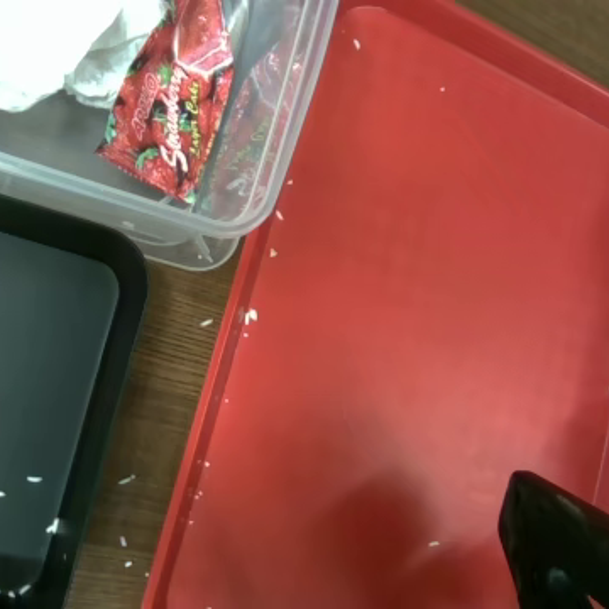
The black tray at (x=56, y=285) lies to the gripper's left.
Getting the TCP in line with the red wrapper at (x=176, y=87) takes 3cm left and 5cm up.
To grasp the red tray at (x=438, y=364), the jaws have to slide right.
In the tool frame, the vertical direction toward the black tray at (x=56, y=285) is down.
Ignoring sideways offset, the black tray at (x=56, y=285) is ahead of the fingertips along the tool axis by 17cm.
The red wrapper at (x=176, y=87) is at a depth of 27cm.
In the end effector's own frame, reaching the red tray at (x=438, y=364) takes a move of 12cm right, 10cm down and 21cm forward.
